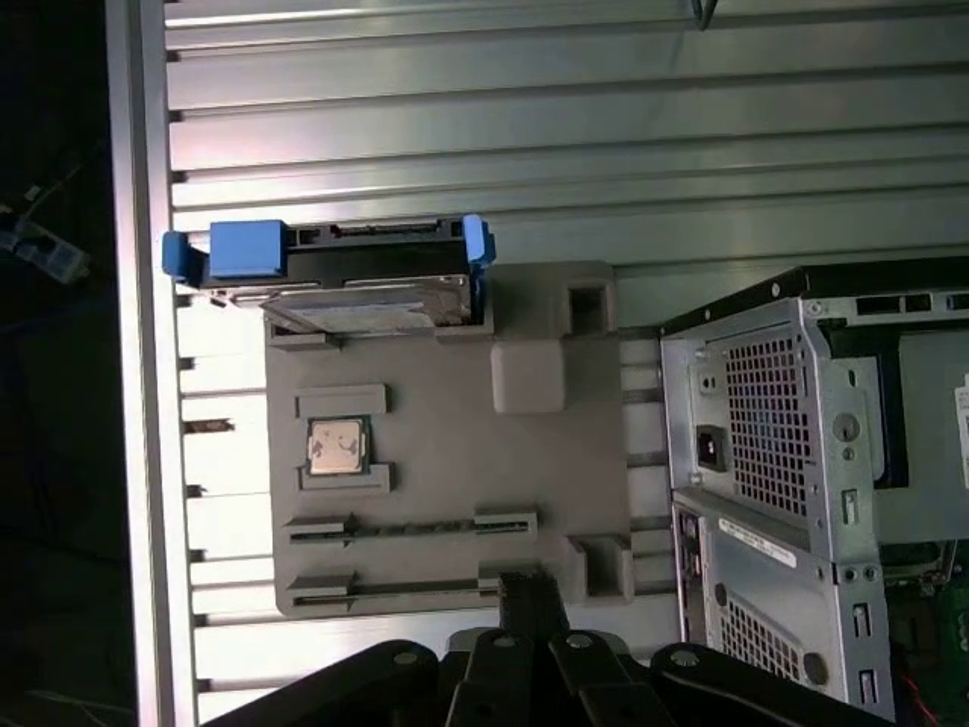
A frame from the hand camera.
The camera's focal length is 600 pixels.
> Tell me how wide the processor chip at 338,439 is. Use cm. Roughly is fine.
3cm
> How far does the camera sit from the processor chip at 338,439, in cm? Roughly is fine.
36cm
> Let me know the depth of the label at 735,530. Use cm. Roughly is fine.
28cm
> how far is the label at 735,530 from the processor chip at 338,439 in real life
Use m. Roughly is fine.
0.22m
